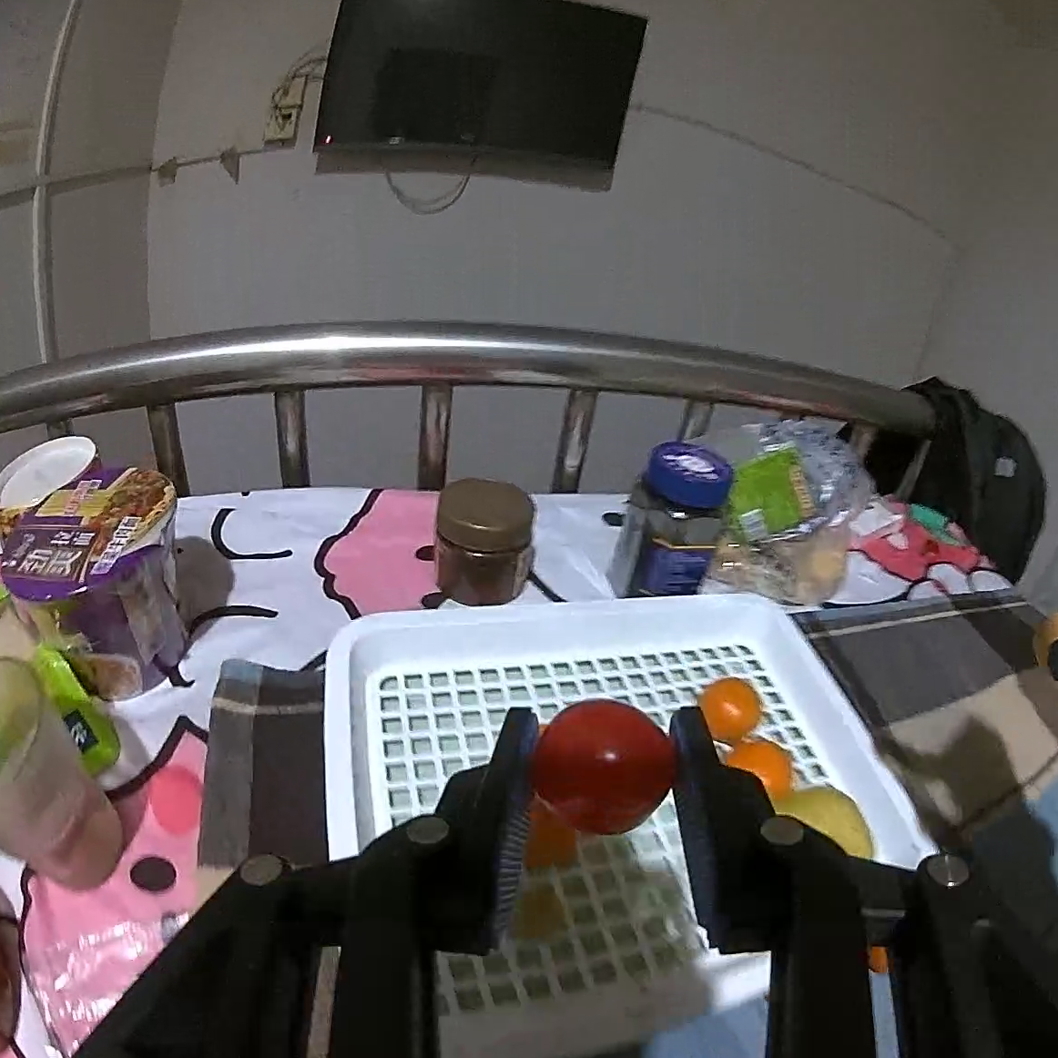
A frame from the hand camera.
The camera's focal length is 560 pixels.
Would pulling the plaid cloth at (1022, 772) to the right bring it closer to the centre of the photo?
no

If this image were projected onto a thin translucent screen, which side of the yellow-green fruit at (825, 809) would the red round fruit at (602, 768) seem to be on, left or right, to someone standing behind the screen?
right

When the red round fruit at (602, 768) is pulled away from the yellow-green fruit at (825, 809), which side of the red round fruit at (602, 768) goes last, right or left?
right

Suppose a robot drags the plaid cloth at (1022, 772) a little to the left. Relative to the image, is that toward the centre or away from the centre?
toward the centre

